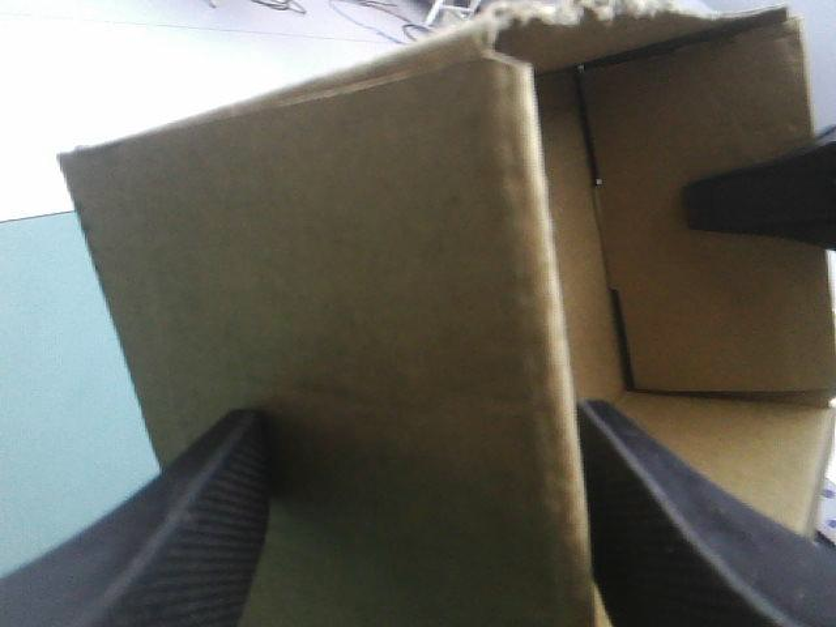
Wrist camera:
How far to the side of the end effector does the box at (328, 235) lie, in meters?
Left by 0.014 m.
